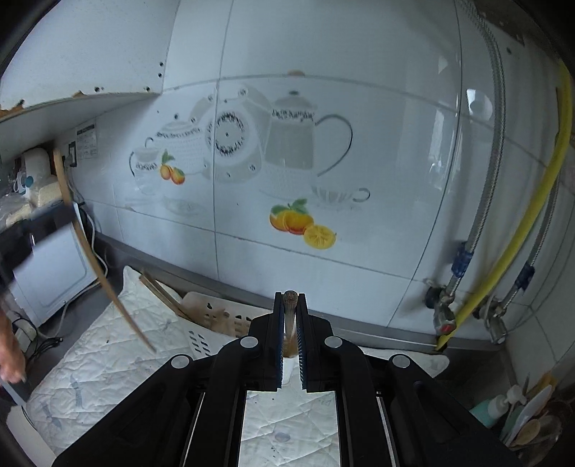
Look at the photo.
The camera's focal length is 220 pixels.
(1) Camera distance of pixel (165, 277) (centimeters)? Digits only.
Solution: 44.3
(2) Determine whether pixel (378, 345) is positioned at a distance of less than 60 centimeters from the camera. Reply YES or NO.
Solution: YES.
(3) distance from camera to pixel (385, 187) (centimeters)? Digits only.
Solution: 25.6
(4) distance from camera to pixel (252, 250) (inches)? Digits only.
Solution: 14.3
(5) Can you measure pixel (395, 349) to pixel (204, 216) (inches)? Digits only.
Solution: 16.3
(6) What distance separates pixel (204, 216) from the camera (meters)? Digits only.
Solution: 0.361
